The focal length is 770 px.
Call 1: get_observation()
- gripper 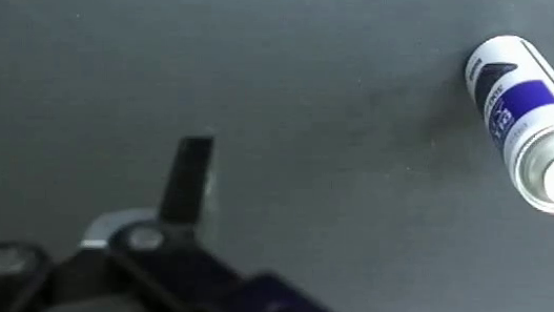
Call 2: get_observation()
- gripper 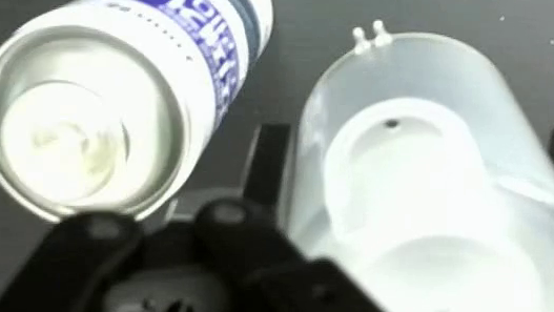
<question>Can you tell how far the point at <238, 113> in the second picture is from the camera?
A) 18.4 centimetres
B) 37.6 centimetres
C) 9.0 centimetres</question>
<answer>B</answer>
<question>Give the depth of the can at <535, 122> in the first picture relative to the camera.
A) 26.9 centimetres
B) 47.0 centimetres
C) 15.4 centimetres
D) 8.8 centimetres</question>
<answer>B</answer>
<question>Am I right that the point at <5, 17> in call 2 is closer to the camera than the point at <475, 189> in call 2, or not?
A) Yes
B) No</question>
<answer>B</answer>
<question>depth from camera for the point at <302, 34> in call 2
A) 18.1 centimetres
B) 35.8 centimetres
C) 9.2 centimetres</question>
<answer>B</answer>
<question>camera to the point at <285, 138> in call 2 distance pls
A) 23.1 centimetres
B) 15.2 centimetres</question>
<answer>B</answer>
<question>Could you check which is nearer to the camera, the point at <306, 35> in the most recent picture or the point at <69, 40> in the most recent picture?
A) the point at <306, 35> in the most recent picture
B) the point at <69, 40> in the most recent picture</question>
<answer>B</answer>
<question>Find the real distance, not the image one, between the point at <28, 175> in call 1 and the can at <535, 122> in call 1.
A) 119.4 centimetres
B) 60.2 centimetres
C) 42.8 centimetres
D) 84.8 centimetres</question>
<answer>C</answer>
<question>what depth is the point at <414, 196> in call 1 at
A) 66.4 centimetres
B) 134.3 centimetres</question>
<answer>A</answer>
